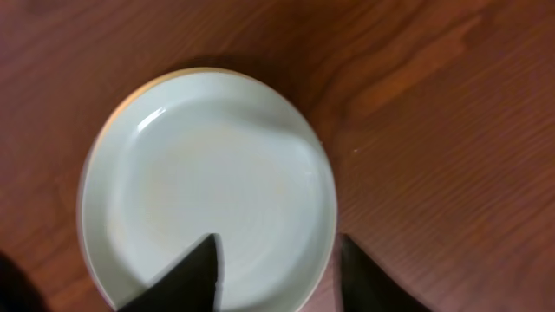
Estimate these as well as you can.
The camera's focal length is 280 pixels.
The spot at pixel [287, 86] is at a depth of 0.22 m.
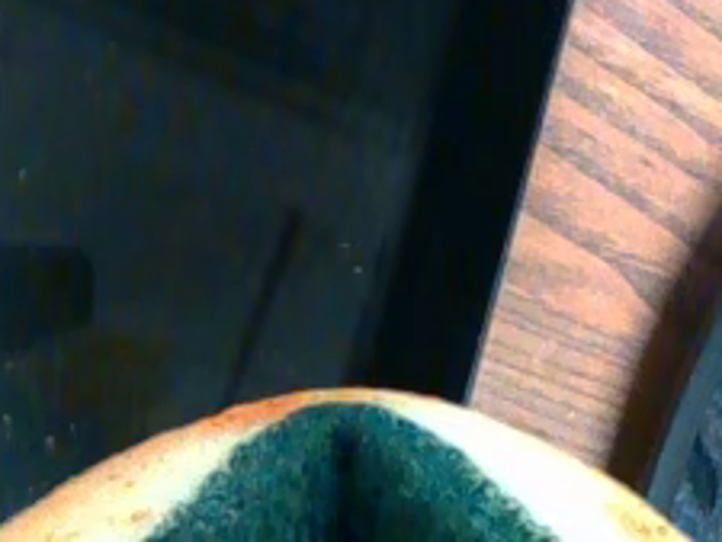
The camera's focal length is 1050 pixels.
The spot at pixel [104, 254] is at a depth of 0.20 m.
